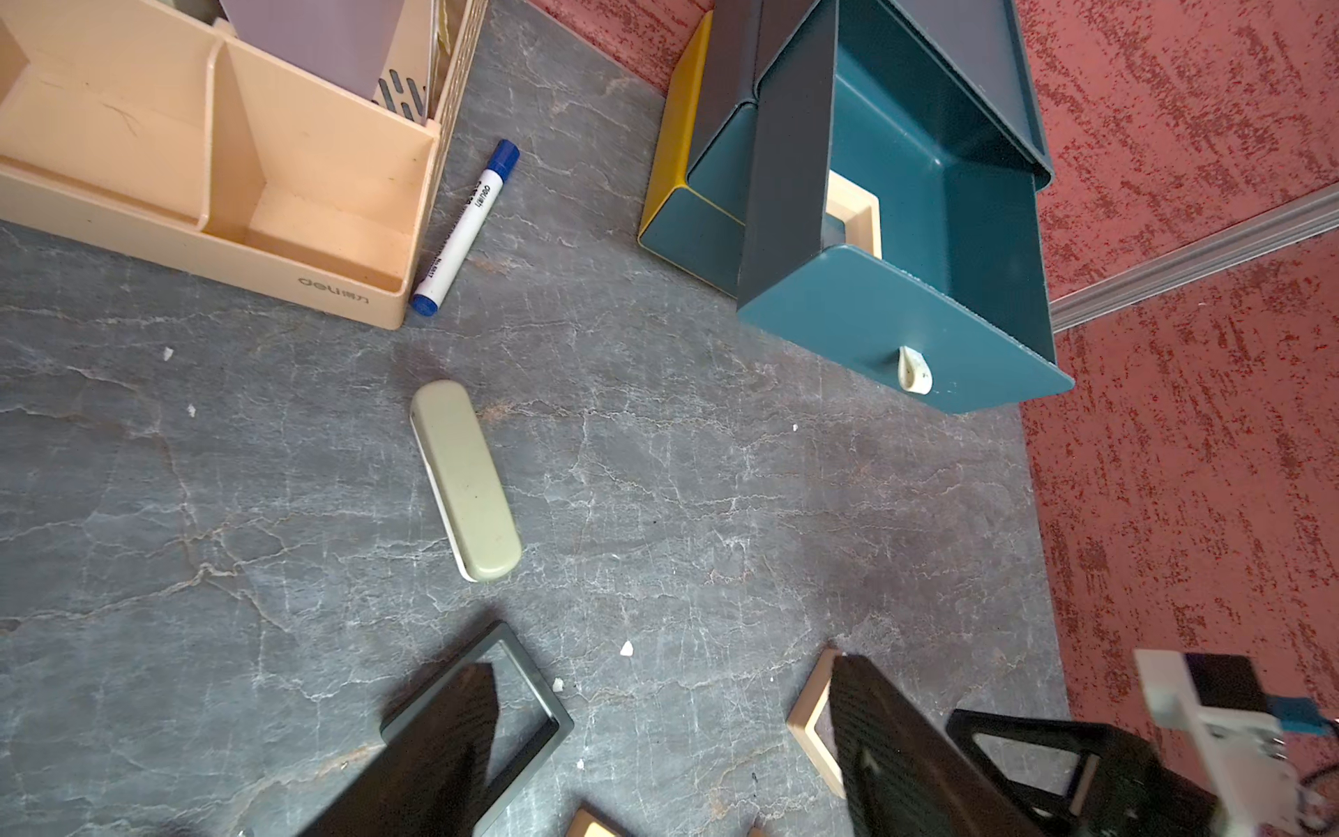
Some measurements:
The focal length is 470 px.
Tip to tip, the grey-green eraser-like block measures about 10.4 centimeters.
The z-distance from the camera to the grey-green eraser-like block is 24.9 centimeters.
